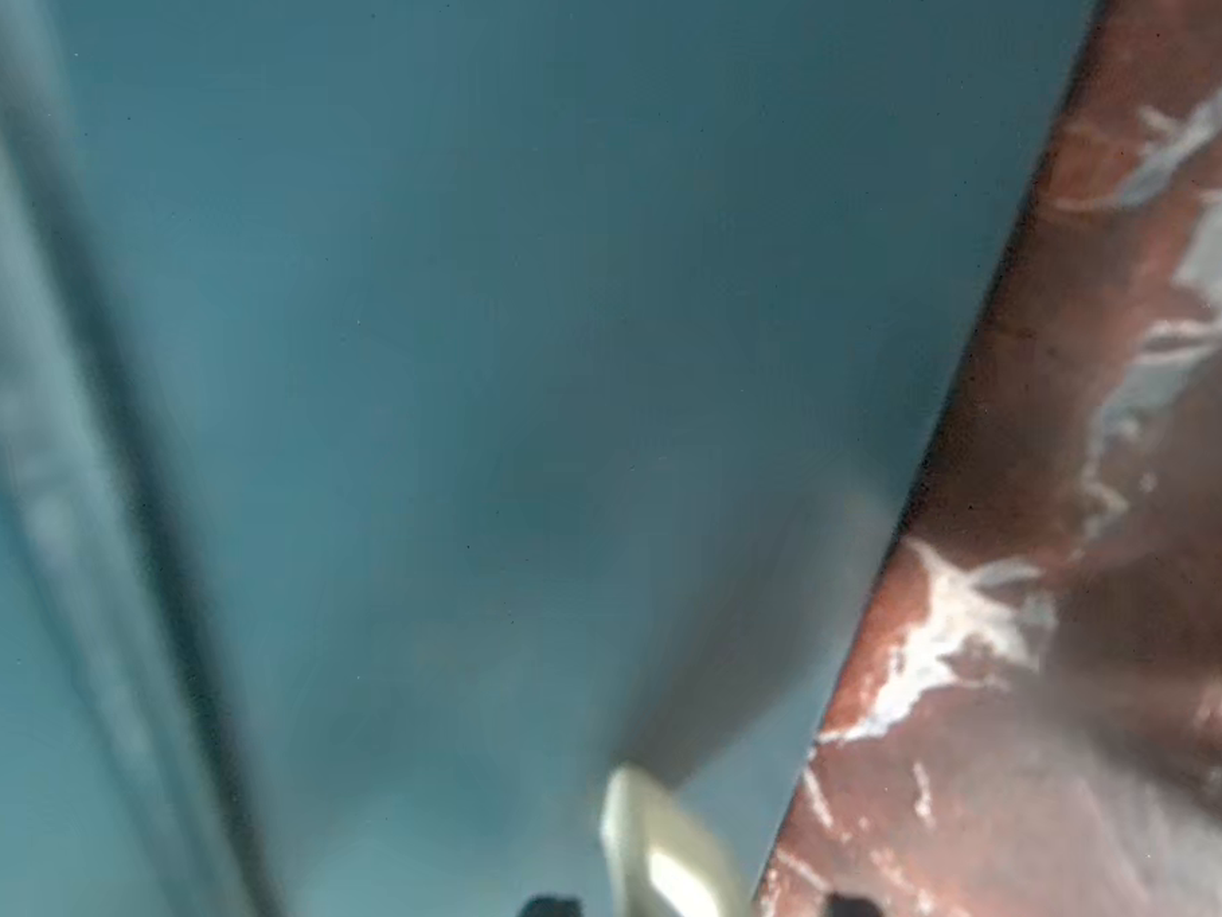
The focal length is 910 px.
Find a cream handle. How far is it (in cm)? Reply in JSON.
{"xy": [670, 890], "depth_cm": 9.4}
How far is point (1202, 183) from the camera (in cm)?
7.3
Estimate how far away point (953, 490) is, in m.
0.104
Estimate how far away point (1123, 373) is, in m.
0.083
